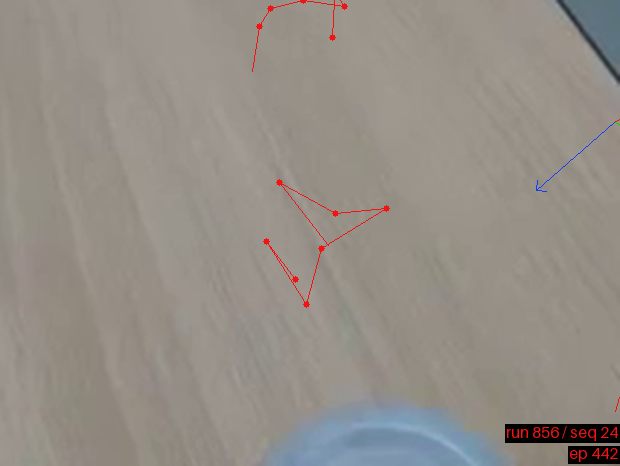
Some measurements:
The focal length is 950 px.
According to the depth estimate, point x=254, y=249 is 0.19 meters from the camera.
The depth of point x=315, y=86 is 0.21 meters.
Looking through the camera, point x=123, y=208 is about 0.19 meters away.
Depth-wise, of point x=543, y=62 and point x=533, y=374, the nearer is point x=533, y=374.
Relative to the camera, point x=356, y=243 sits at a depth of 0.19 meters.
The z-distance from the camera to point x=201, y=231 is 0.19 meters.
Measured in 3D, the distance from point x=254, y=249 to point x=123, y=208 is 0.03 meters.
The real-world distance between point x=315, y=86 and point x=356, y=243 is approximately 0.04 meters.
